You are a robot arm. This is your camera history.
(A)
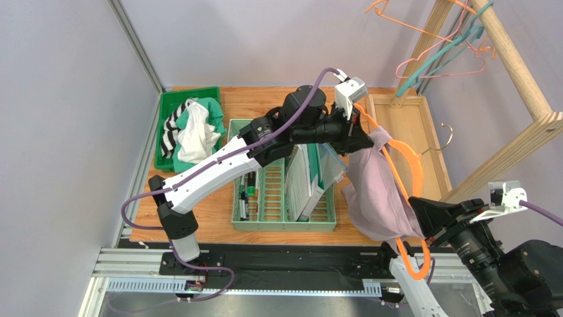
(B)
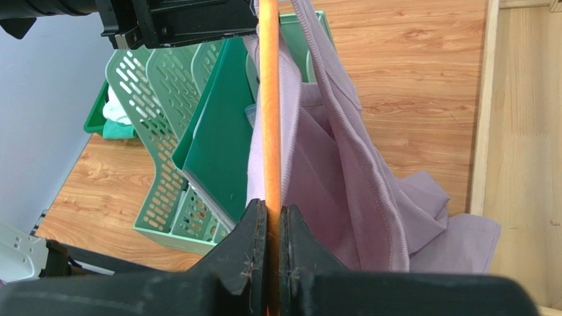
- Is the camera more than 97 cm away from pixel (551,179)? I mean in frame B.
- no
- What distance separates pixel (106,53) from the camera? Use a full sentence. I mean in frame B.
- The distance between the lens and pixel (106,53) is 104.5 cm.
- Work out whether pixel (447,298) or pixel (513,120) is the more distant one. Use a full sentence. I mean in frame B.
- When pixel (447,298) and pixel (513,120) are compared by camera distance, the farther is pixel (513,120).
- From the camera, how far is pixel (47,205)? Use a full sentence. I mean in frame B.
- As far as I can tell, pixel (47,205) is 91.5 cm from the camera.
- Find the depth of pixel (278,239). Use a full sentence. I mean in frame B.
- Pixel (278,239) appears at a camera distance of 9.7 cm.
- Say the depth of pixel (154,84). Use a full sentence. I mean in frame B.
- The camera sees pixel (154,84) at a depth of 53.1 cm.
